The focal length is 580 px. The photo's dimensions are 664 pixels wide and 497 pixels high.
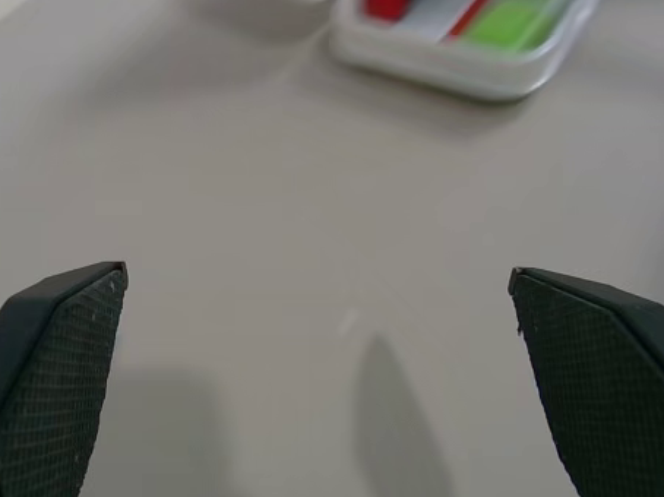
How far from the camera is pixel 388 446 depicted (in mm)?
133

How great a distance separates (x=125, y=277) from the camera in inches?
4.06

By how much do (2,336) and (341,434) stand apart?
0.088 metres

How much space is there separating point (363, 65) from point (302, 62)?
1.12 inches

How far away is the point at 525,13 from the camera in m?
0.243

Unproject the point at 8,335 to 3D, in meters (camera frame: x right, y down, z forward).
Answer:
(-0.039, 0.011, 0.066)

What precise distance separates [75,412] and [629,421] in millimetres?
71

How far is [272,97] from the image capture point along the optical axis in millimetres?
236

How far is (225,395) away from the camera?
0.140 meters

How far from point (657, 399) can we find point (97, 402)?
7.5cm

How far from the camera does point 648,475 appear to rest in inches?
2.75

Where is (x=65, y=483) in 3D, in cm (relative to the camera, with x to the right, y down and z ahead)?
(-3.4, 3.0, 7.1)

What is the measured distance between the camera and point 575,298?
0.282ft

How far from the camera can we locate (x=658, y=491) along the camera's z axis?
0.224 ft

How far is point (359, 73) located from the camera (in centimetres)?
24.6

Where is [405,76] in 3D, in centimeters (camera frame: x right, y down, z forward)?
(3.0, -7.1, 24.0)
